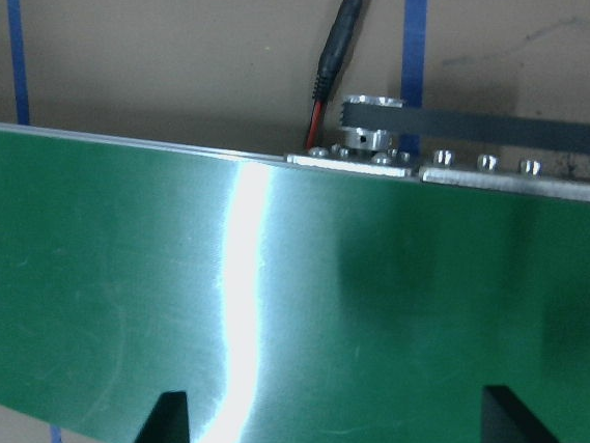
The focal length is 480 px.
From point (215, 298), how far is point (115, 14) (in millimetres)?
179

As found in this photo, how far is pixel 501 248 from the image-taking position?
0.533ft

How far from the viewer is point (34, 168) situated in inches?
8.97

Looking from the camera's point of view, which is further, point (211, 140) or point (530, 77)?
point (211, 140)

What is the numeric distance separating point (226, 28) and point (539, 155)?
16.8 cm

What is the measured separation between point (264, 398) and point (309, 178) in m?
0.097

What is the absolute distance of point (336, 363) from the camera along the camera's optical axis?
7.53 inches

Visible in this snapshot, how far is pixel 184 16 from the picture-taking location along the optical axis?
0.259m

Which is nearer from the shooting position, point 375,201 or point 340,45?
point 375,201

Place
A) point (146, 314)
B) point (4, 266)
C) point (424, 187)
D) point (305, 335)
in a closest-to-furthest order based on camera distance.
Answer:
1. point (424, 187)
2. point (305, 335)
3. point (146, 314)
4. point (4, 266)

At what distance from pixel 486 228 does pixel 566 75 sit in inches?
3.73

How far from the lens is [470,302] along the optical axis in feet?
0.556

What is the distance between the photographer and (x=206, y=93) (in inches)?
10.37

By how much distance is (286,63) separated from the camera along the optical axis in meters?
0.245

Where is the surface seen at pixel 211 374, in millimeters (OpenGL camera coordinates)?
(-37, -67, -212)

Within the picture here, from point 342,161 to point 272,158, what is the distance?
0.104 feet

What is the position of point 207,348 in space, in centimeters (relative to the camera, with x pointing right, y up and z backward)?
(-3.8, -5.5, -21.1)

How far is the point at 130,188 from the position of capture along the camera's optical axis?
21.1cm

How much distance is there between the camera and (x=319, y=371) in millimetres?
194

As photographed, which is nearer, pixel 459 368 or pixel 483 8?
pixel 459 368

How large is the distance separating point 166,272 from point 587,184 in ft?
0.541

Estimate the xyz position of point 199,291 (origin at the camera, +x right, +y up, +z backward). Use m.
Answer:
(-0.041, -0.030, -0.207)

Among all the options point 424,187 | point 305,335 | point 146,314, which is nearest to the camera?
point 424,187
